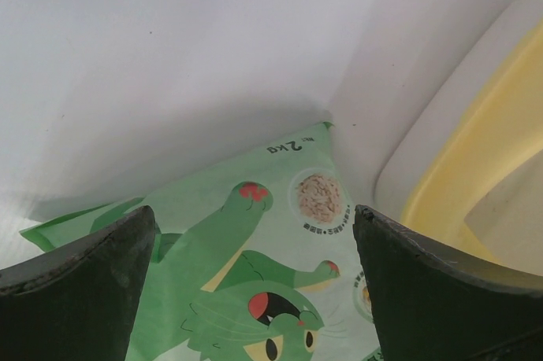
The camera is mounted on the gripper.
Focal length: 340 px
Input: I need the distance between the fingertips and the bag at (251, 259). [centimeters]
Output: around 6.7 cm
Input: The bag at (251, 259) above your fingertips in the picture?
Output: no
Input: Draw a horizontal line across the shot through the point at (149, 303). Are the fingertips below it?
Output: no
